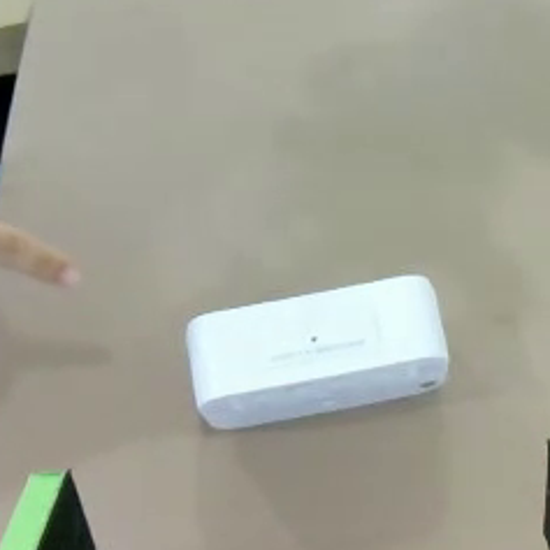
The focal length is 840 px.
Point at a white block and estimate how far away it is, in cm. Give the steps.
Location: (321, 349)
Edge pixels: (192, 378), (445, 329)
Span in pixels = sqrt((445 - 192)^2 + (378 - 329)^2) = 258 px
Actual span: about 13.3 cm
Depth = focal length * actual span / span in pixels = 840 * 13.3 / 258 = 43.3 cm
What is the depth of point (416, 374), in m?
0.443
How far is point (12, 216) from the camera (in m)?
0.567
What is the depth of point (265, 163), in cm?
56.9
